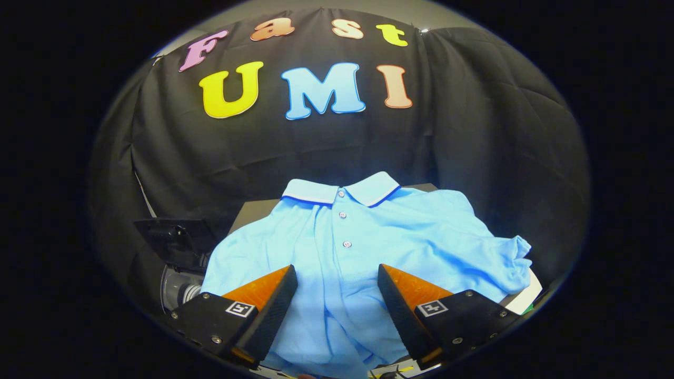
The distance from the camera to the black cloth wall at (474, 131) is 598 millimetres.
From the look of it, the dark table at (251, 211) is 278 millimetres from the camera.
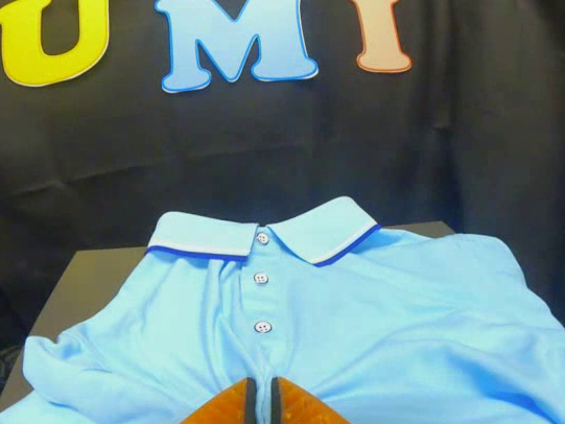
The distance from the camera to the spot at pixel (25, 257) is 679 millimetres.
From the look of it, the light blue polo shirt at (387, 340) is 171 millimetres from the camera.
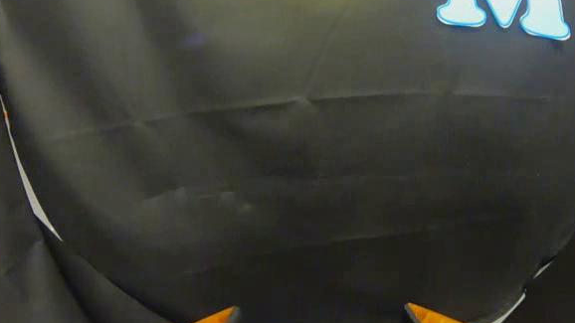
The distance from the camera to the spot at pixel (255, 267) is 724 millimetres.
From the look of it, the spot at pixel (231, 255) is 699 millimetres from the camera.
